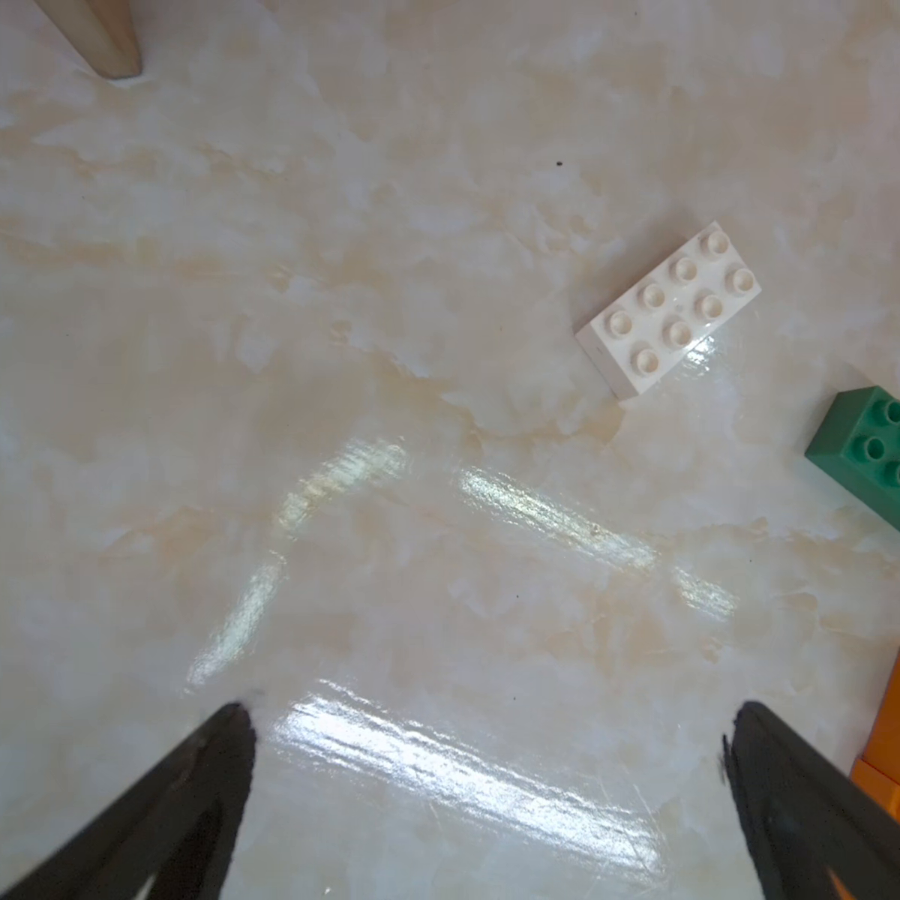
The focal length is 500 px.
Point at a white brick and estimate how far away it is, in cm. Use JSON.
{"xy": [668, 313], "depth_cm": 18.6}
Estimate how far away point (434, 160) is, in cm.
19.8
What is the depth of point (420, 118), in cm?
19.8
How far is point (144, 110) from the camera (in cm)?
18.4
